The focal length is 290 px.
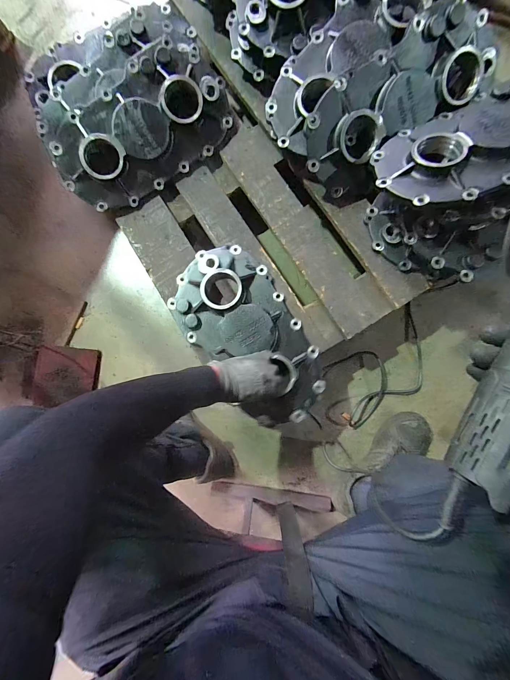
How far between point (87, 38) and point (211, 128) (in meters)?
0.352

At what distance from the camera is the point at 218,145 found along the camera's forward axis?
676 mm

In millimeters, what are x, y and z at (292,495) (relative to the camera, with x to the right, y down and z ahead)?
(92, 384, 708)

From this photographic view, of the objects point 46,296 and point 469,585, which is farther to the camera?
point 46,296

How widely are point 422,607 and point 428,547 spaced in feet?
0.205

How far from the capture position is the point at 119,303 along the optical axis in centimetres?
81.6

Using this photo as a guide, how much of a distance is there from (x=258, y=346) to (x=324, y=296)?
18.4 cm

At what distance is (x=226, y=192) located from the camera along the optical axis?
0.698 metres

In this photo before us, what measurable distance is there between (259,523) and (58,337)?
2.389 feet

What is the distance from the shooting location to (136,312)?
80.6 cm

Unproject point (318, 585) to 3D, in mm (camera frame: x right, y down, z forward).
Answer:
(78, 302, 355)

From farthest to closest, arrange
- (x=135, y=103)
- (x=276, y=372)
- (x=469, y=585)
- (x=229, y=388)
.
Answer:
(x=135, y=103)
(x=276, y=372)
(x=229, y=388)
(x=469, y=585)

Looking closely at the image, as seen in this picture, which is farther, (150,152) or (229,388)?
(150,152)

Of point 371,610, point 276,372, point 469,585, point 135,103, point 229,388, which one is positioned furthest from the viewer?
point 135,103

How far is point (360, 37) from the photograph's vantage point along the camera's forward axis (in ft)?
1.776

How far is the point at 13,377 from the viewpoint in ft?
2.593

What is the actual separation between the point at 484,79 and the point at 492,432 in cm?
70.0

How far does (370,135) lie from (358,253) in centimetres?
22.9

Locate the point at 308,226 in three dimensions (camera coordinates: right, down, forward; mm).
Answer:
(122, -258, 652)

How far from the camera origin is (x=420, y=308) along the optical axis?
2.435ft

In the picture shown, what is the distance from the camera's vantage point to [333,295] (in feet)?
2.032

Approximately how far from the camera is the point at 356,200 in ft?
2.085

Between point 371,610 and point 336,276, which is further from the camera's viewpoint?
point 336,276
